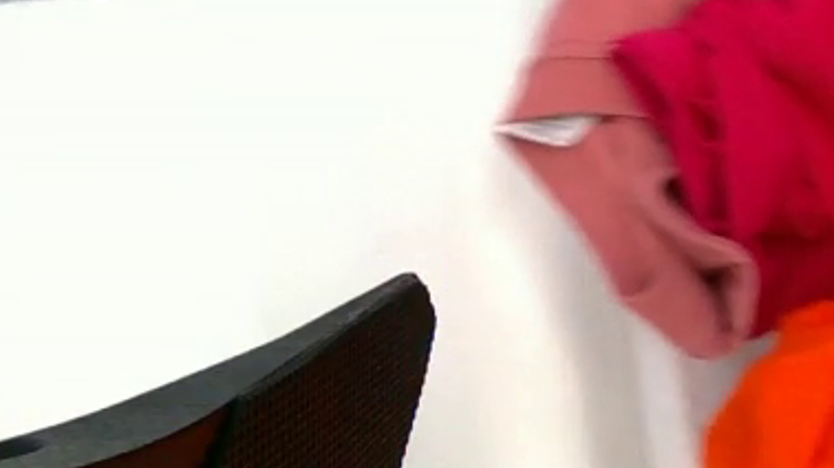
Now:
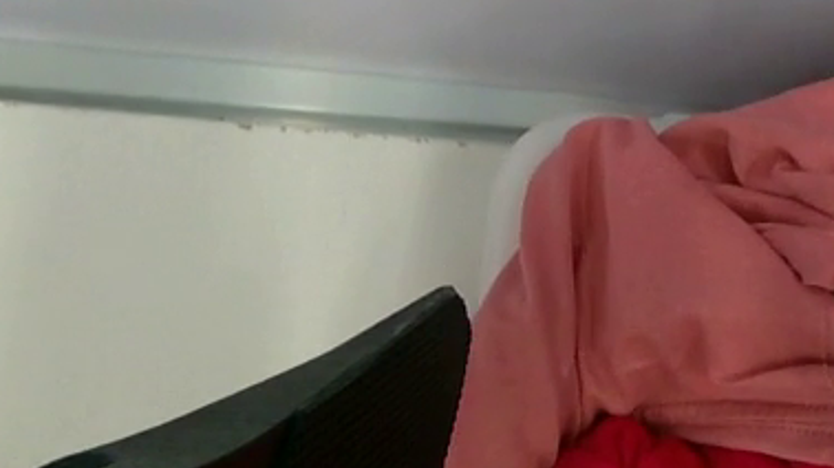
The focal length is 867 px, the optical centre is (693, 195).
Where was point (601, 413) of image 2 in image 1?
out of view
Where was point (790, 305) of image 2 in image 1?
out of view
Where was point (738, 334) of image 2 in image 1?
out of view
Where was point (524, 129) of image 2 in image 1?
out of view
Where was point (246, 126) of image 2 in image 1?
out of view
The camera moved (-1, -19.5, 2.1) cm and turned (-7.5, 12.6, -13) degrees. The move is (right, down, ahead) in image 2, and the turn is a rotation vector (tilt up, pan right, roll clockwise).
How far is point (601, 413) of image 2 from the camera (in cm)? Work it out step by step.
Match in image 1: out of view, so can't triangulate
Estimated depth ≈ 28.9 cm
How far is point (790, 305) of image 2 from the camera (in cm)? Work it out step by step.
Match in image 1: out of view, so can't triangulate
Estimated depth ≈ 25.3 cm
